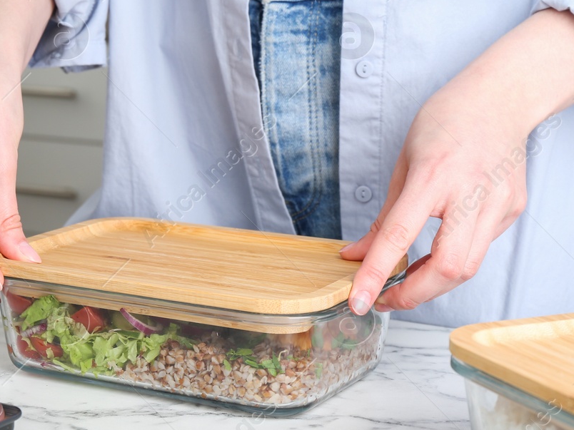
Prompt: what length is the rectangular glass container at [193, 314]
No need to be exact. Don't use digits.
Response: nineteen centimetres

